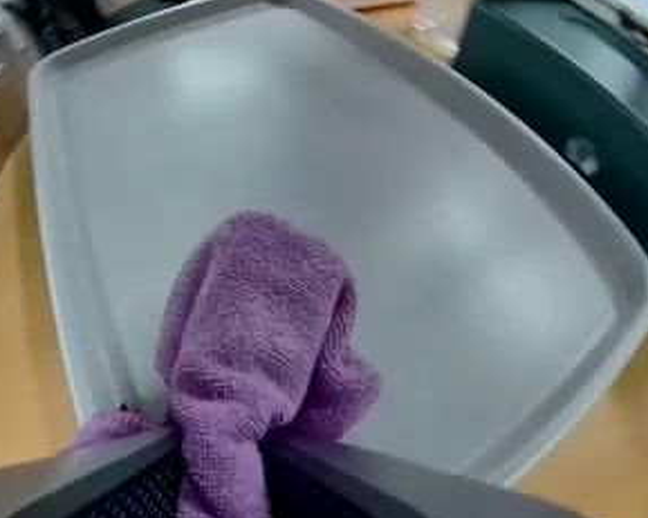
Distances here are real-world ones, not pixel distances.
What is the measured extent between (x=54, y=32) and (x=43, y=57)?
64mm

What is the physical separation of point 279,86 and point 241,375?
20.2 cm

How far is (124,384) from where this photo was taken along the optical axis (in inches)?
4.55

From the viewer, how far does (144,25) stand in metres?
0.237

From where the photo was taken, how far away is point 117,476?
0.194ft

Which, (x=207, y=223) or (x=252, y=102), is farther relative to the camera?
(x=252, y=102)

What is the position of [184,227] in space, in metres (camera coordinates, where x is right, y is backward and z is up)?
(-0.068, -0.157, 0.016)

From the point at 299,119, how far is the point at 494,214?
0.126 m

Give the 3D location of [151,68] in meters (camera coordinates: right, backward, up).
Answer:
(-0.129, -0.223, 0.155)

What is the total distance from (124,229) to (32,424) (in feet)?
0.353

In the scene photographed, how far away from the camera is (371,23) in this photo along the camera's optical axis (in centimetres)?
24.7

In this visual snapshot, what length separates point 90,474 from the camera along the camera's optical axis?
0.183ft

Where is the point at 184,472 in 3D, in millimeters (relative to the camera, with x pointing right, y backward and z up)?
(-39, -84, -65)

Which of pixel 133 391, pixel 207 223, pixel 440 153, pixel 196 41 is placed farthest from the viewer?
pixel 196 41

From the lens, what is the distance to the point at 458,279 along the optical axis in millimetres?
164

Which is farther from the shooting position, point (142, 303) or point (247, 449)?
point (142, 303)

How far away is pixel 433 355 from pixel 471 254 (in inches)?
2.25

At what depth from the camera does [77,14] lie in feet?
1.464

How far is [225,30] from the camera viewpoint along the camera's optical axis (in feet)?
0.853

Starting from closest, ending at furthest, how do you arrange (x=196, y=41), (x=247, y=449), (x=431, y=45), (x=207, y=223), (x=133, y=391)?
1. (x=247, y=449)
2. (x=133, y=391)
3. (x=207, y=223)
4. (x=196, y=41)
5. (x=431, y=45)

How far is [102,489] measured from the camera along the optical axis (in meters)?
0.052

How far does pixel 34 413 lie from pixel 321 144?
20.9cm

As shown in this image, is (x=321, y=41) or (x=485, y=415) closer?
(x=485, y=415)
